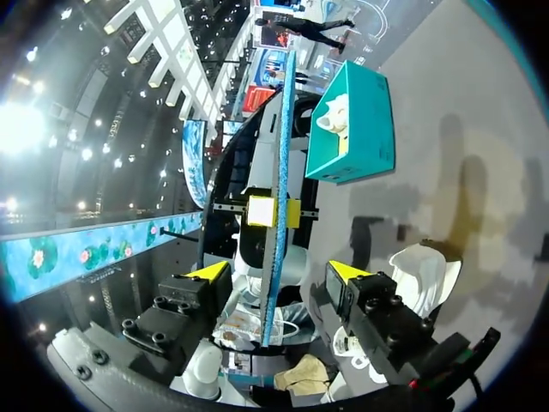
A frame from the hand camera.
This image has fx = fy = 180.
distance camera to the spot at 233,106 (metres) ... 6.60
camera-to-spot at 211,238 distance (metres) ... 2.75
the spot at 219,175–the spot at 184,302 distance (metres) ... 2.70
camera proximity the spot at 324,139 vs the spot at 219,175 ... spot at 324,139
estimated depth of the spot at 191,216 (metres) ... 6.96
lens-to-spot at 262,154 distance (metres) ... 2.61
